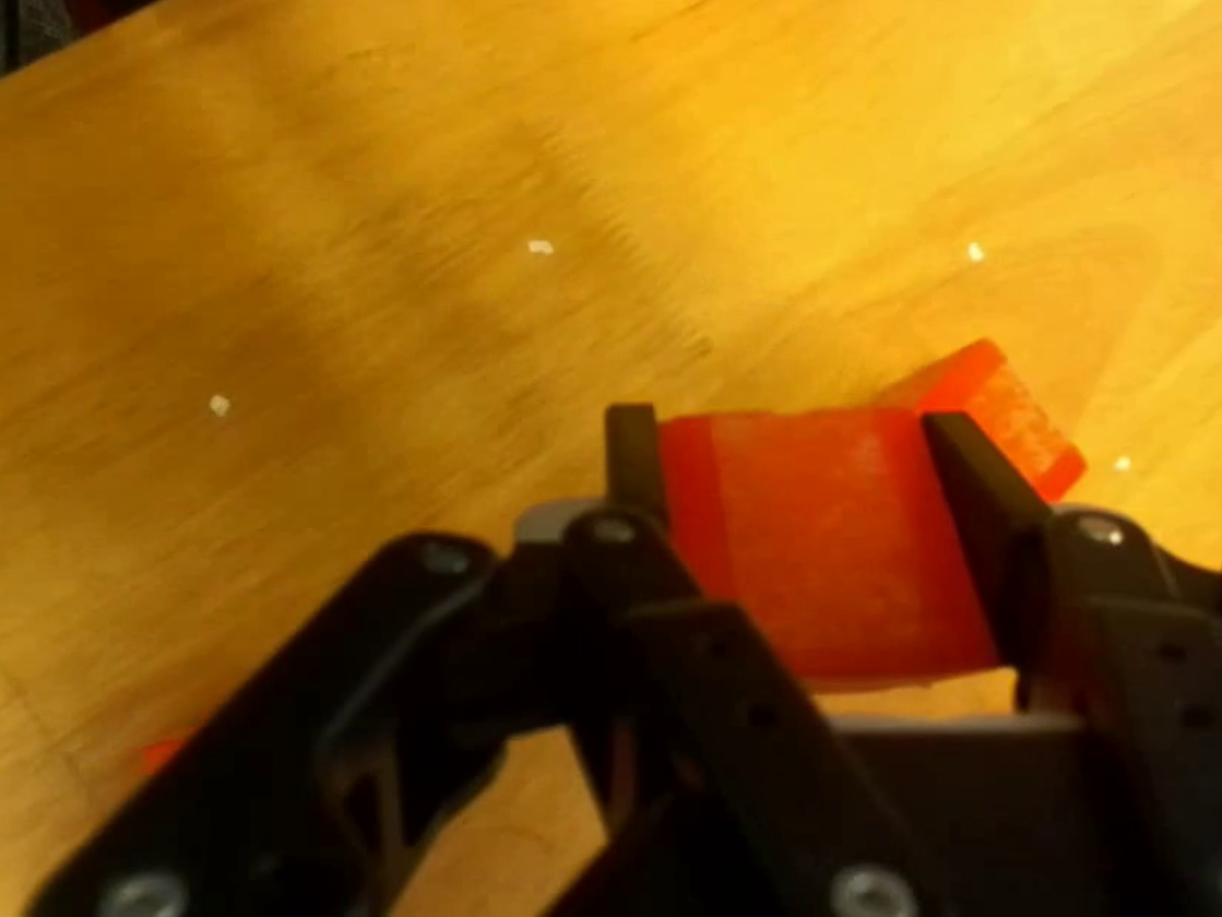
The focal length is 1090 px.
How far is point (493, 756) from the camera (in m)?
0.121
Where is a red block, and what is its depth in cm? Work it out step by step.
Pixel: (837, 546)
Opposite edges: (854, 407), (925, 682)
Span in the image = sqrt((925 - 854)^2 + (682 - 407)^2) = 284 px
Real span: about 4.1 cm
Depth = focal length * real span / span in the image = 1090 * 4.1 / 284 = 15.7 cm
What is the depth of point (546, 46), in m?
0.273
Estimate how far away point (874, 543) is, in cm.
14.6
